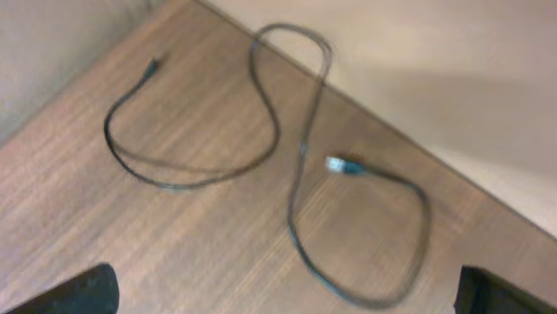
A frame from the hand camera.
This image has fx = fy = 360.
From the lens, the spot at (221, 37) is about 37.8 centimeters away.
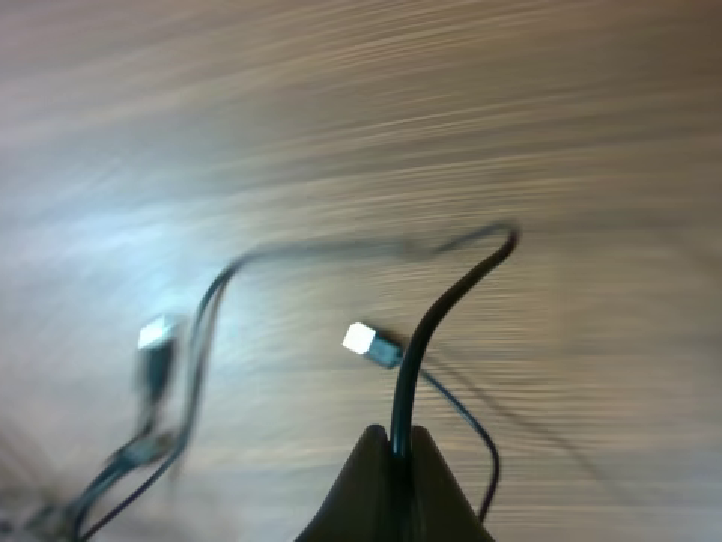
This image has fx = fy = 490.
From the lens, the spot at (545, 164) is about 23.1 centimeters away.
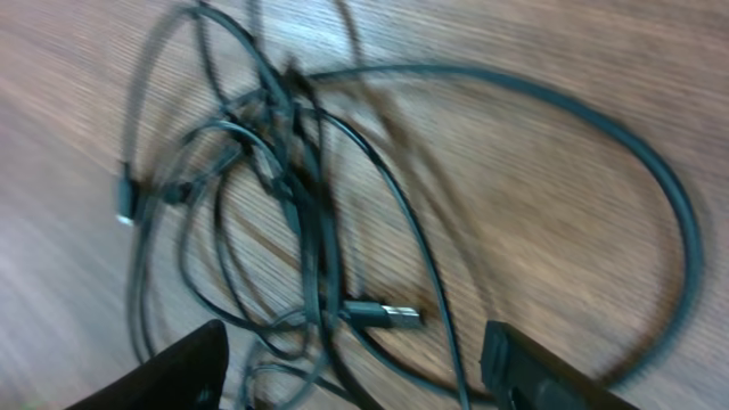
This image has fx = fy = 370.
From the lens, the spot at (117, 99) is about 21.9 centimeters away.
